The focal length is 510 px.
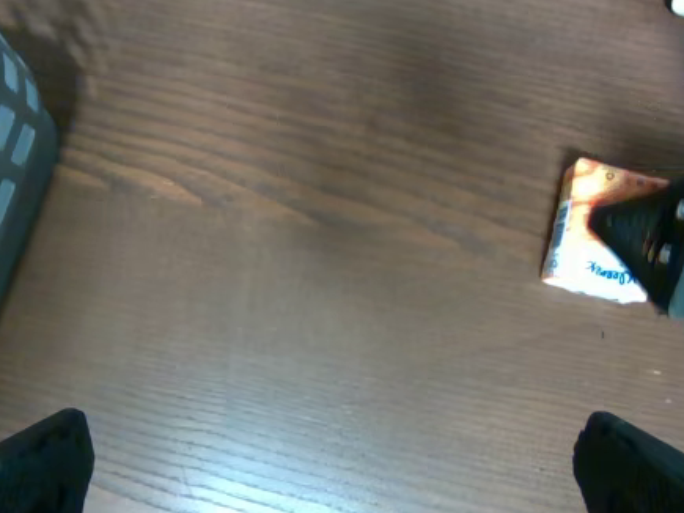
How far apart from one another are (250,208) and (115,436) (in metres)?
0.160

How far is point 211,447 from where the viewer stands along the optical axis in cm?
30.1

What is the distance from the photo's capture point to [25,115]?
10.45 inches

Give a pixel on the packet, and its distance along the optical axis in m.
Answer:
[587,235], 0.297 m

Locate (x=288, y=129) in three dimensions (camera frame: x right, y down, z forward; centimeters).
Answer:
(-3.5, -8.2, 33.2)

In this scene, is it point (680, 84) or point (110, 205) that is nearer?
point (110, 205)

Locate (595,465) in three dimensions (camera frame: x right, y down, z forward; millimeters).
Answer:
(45, 37, 90)

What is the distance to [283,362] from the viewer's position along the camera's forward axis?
31.0 cm

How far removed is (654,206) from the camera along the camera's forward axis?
248 millimetres

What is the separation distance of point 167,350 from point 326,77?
202 millimetres

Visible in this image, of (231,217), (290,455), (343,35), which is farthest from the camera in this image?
(343,35)

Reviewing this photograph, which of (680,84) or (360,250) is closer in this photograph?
(360,250)

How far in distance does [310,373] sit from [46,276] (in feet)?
0.578

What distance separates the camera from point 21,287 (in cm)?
31.3

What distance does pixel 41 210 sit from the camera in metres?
0.320

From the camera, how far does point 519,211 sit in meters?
0.327

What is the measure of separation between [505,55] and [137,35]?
9.73 inches

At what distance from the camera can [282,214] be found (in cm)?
32.3
